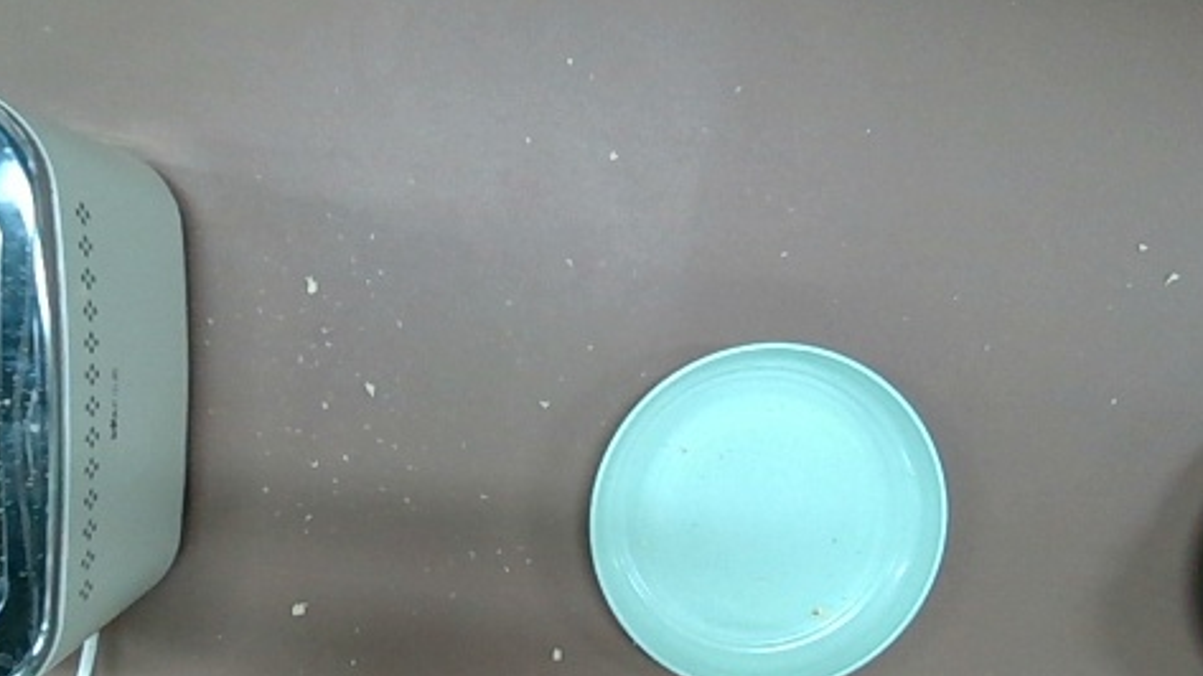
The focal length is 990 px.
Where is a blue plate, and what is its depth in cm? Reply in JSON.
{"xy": [769, 494], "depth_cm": 56.1}
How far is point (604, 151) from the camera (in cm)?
54.2
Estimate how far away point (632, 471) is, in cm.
55.5
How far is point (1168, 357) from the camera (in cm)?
55.6
